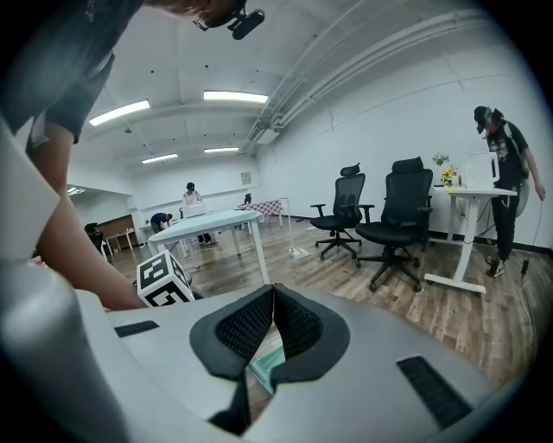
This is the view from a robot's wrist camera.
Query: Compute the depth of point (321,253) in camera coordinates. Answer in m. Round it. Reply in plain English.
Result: That's 1.5 m.
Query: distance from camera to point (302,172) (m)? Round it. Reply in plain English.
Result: I'd say 3.5 m.
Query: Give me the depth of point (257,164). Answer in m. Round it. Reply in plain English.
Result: Point (257,164) sits about 5.8 m away.
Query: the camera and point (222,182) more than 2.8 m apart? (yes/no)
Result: Yes.
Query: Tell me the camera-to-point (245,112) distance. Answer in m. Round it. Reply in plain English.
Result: Close to 2.9 m.
